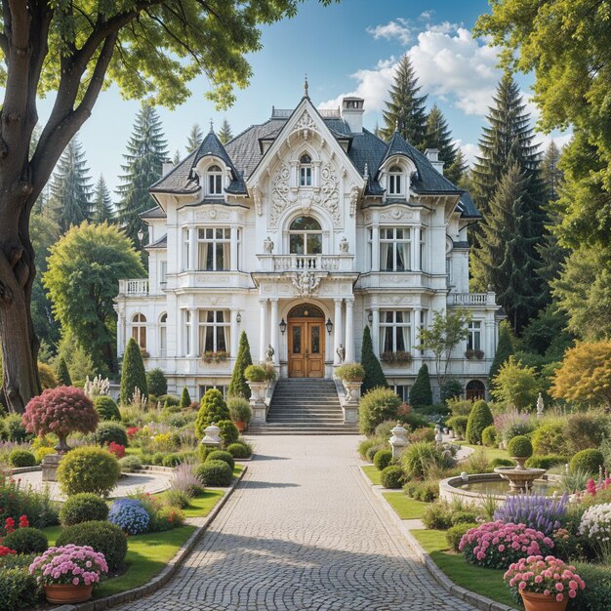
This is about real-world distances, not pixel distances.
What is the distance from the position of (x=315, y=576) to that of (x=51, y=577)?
3368mm

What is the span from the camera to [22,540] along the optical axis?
28.9 ft

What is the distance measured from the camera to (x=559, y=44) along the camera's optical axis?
1777 cm

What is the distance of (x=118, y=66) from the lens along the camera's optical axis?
65.9 ft

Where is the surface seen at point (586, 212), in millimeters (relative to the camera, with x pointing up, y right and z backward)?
(2653, 7987, -19562)

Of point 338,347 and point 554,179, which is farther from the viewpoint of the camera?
point 554,179

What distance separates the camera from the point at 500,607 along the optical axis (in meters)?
7.63

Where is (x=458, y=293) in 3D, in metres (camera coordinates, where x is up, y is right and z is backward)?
(0.66, 8.25, -37.12)

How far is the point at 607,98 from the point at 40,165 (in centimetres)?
1410

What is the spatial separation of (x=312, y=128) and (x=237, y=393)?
13.4m

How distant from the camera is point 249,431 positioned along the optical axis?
26.9 m

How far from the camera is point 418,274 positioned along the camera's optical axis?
33.9 meters

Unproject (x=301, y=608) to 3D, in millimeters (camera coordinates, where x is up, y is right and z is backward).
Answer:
(-3450, -50, -7824)

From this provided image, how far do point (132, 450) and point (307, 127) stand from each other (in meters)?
18.7

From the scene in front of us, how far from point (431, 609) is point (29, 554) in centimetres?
481

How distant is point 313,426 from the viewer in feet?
90.9

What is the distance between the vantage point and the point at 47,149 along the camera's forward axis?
16.5 meters

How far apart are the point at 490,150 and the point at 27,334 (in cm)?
4888

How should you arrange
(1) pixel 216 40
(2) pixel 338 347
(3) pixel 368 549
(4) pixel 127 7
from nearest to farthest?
(3) pixel 368 549
(4) pixel 127 7
(1) pixel 216 40
(2) pixel 338 347

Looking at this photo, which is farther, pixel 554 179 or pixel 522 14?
pixel 554 179

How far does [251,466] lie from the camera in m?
19.5

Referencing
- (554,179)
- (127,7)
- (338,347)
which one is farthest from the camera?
(554,179)
